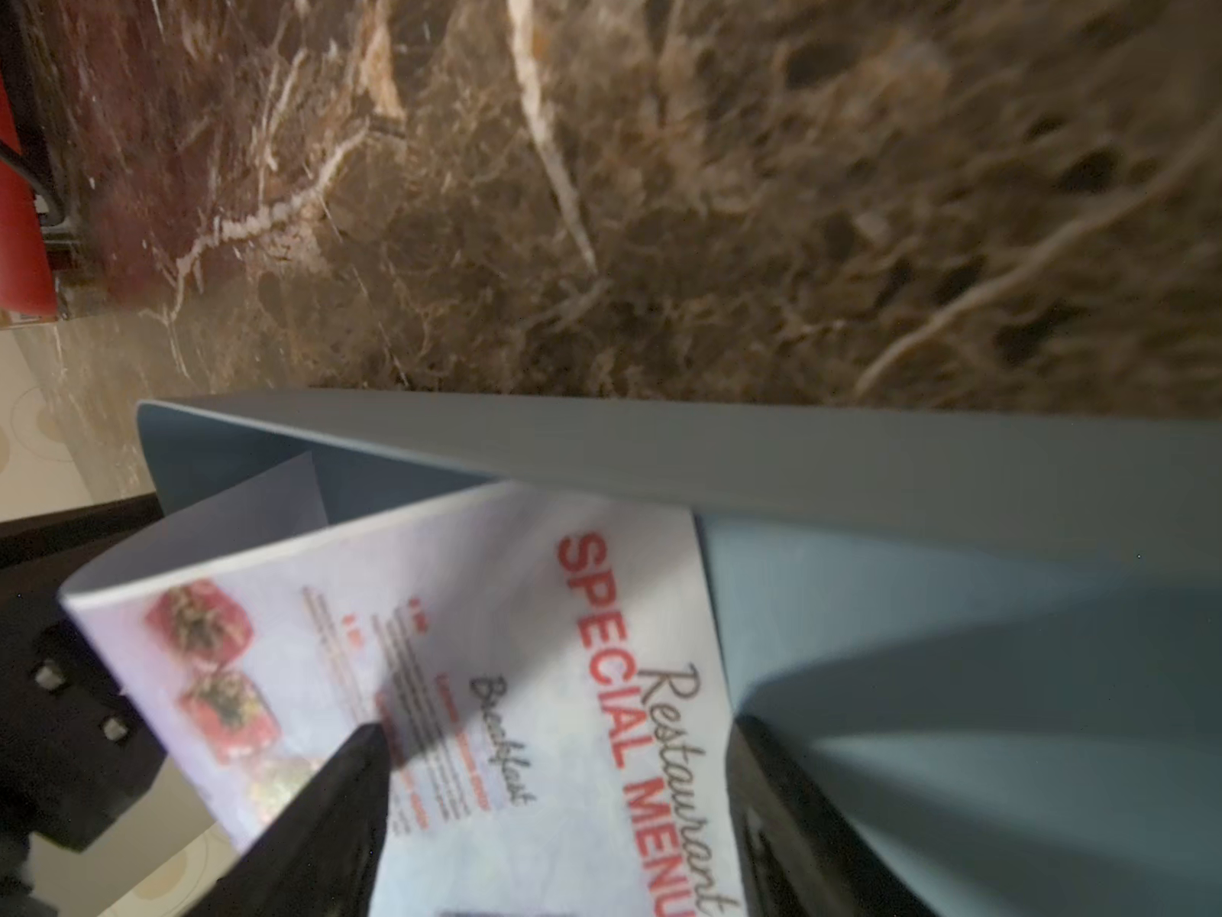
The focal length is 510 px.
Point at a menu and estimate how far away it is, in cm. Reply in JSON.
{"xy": [495, 619], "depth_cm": 8.8}
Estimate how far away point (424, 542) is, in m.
0.085
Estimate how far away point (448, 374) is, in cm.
11.9
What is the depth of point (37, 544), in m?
0.155
